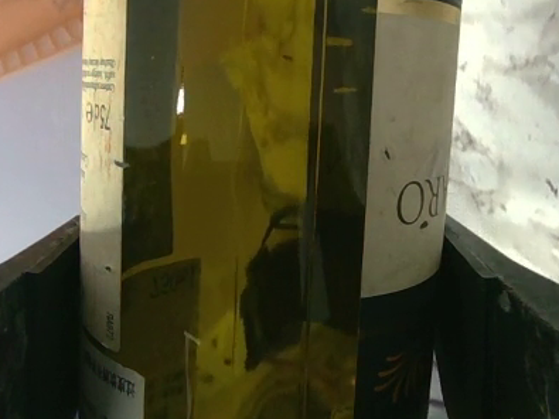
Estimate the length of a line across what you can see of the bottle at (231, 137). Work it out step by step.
Actual span: about 6.2 cm
Edges: (83, 133), (449, 144)
Span in the image = sqrt((449 - 83)^2 + (144 - 133)^2) = 366 px
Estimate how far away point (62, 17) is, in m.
0.745
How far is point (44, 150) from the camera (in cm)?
80.2
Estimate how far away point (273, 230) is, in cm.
9.3
